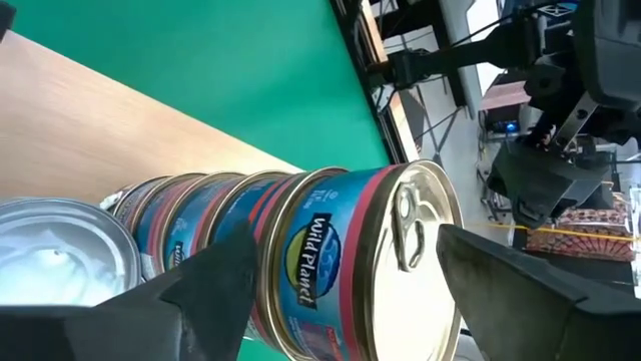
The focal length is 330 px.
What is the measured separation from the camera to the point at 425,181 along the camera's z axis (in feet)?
0.38

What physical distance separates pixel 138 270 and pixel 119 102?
0.15 metres

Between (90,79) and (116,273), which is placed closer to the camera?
(116,273)

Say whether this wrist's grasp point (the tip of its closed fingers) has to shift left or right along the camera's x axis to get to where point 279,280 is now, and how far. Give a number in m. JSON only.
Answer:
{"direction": "left", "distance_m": 0.025}

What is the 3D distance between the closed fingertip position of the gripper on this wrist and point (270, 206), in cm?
3.3

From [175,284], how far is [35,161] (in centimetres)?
22.3

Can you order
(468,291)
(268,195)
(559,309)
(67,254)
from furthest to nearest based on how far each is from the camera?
(67,254) > (268,195) > (468,291) > (559,309)

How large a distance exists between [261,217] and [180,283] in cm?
5.3

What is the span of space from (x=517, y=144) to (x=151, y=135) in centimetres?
29.0

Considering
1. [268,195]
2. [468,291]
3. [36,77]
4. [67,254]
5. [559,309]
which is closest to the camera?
[559,309]

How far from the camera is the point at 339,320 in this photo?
0.09 metres

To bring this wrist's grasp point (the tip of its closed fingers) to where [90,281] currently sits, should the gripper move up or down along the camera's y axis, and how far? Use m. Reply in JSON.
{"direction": "down", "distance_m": 0.032}

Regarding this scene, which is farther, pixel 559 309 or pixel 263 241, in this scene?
pixel 263 241

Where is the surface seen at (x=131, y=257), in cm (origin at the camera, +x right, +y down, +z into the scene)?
(-10.2, 3.9, 17.0)

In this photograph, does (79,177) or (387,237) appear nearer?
(387,237)

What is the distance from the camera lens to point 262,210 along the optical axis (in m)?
0.12

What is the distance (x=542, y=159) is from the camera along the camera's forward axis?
214 millimetres

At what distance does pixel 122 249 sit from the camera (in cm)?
16.9

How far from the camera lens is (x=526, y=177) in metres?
0.20

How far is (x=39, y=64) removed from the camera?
0.712ft

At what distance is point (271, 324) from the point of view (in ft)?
0.35

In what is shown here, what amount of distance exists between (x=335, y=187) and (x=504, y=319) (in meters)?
0.06

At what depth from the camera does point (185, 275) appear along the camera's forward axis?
0.227 ft

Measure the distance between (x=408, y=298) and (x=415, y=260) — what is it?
0.01m

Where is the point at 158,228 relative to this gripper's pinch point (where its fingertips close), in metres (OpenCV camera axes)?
(-0.095, 0.005, 0.056)

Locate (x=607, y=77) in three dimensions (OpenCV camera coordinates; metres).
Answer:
(0.126, -0.047, 0.143)

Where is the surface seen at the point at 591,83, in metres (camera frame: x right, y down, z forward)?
(0.122, -0.045, 0.147)
